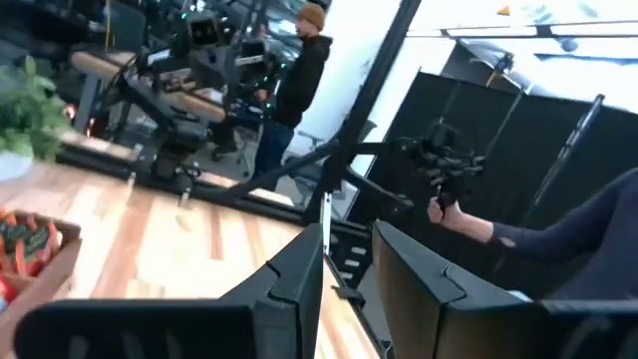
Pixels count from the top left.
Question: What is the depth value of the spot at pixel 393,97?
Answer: Around 329.6 cm.

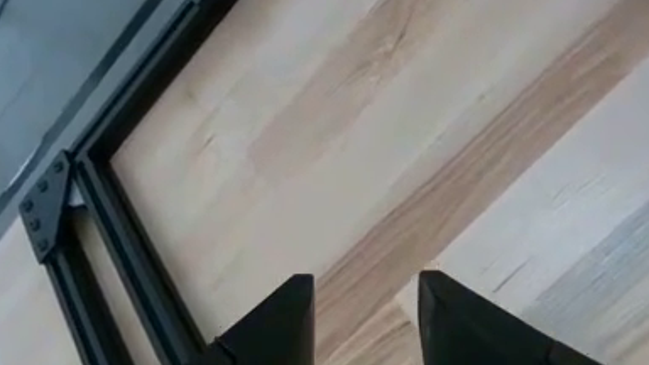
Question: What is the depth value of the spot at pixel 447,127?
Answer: Around 27.2 cm.

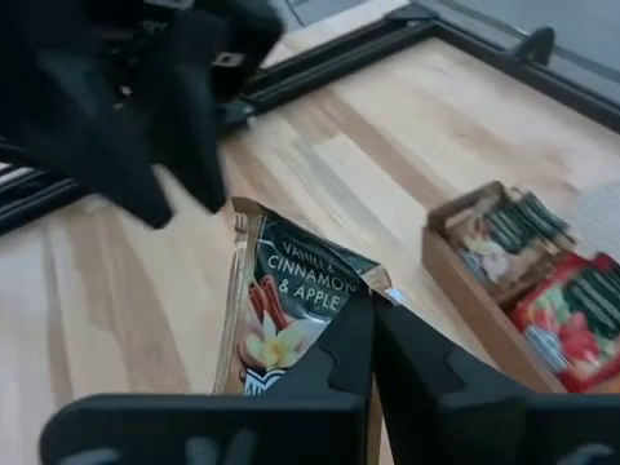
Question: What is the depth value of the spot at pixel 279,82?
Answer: Around 58.6 cm.

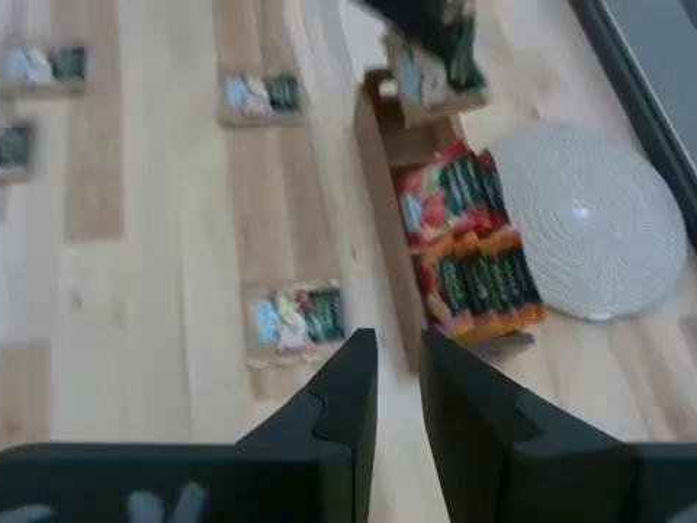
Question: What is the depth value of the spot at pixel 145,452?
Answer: Around 3.6 cm.

